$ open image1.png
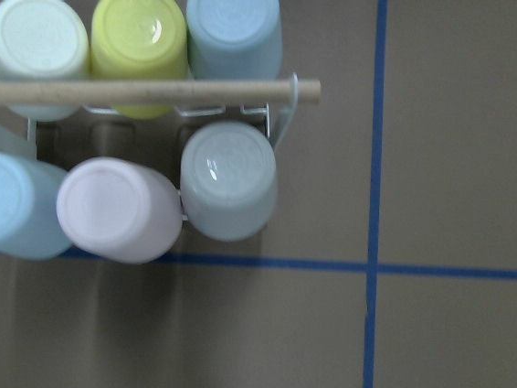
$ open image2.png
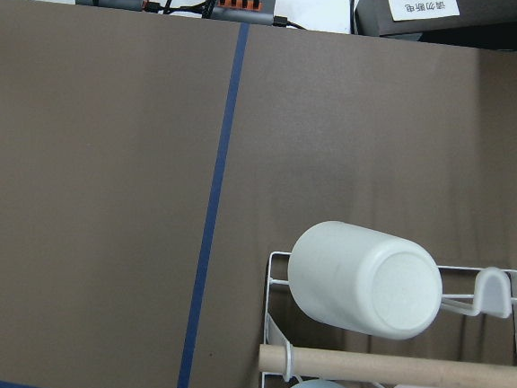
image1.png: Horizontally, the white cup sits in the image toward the left.
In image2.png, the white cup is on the right.
